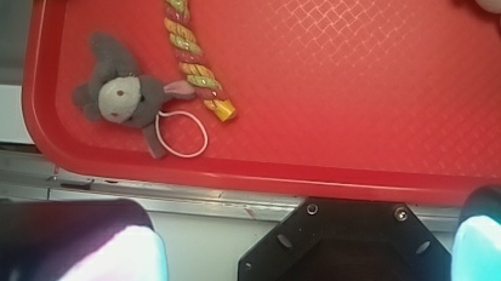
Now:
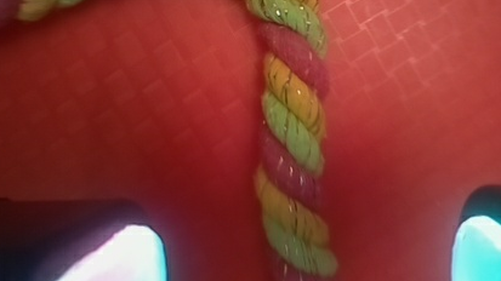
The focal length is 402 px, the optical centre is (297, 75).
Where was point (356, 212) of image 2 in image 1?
[210, 33]
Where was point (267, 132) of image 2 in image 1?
[167, 3]
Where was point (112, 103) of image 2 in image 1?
[112, 8]
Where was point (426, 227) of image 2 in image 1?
[242, 36]
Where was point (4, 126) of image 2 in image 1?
[74, 24]
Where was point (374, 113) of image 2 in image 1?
out of view
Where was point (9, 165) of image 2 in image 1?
[77, 38]
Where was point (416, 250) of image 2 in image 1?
[239, 46]
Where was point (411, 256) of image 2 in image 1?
[238, 49]
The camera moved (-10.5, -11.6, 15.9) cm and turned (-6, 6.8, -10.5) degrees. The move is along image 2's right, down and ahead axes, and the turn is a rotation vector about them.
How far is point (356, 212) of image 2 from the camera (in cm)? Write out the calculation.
Same point in image 1: (210, 33)
Lens distortion: small
Without the rotation = (210, 33) rotated by (6, -6.8, 10.5) degrees = (170, -33)
Disparity in y = -33 - 212 = -245 px
Pixels from centre = -33 - 75 = -108 px
Depth = (focal length · move down - pixels from centre · move ahead) / disparity = (402 · (-11.6) - (-108) · 15.9) / (-245) = (-4663.2 - (-1717.2)) / (-245) = -2946 / (-245) = 12.0 cm
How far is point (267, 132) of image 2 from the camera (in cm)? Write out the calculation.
Same point in image 1: (167, 3)
Lens distortion: small
Without the rotation = (167, 3) rotated by (6, -6.8, 10.5) degrees = (128, -75)
Disparity in y = -75 - 132 = -207 px
Pixels from centre = -75 - 75 = -150 px
Depth = (focal length · move down - pixels from centre · move ahead) / disparity = (402 · (-11.6) - (-150) · 15.9) / (-207) = (-4663.2 - (-2385)) / (-207) = -2278.2 / (-207) = 11.0 cm
